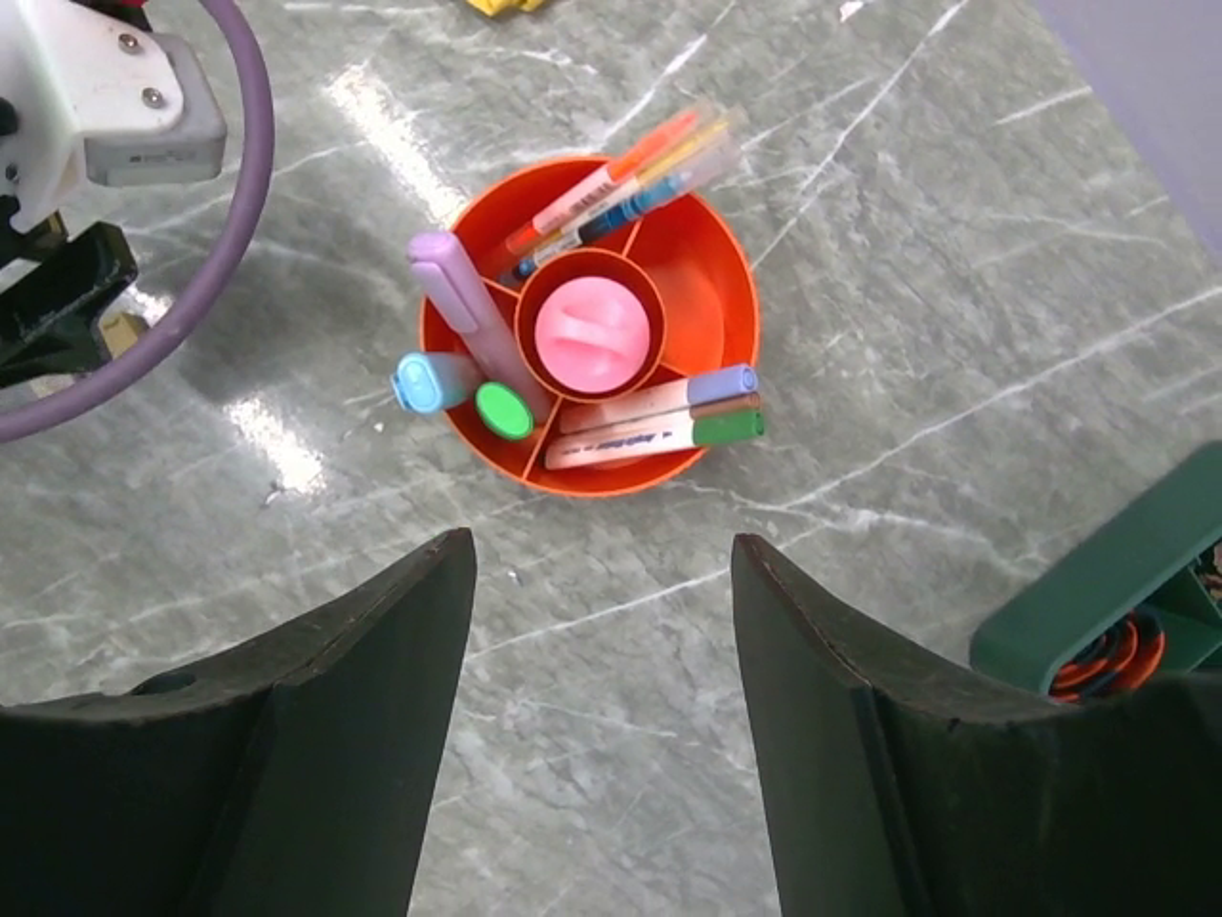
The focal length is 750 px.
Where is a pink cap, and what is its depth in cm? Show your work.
Location: (592, 325)
Opposite edges: (535, 335), (650, 335)
Size in the image = 650 - 535 = 115 px
True size ~ 4.2 cm
Distance = focal length * true size / size in the image = 750 * 4.2 / 115 = 27.4 cm
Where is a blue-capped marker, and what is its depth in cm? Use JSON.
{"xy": [430, 383], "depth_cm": 27.9}
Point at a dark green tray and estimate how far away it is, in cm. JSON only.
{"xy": [1135, 562], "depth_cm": 40.1}
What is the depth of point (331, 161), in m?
0.406
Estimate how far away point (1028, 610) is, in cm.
43.2
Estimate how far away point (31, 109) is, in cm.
22.5
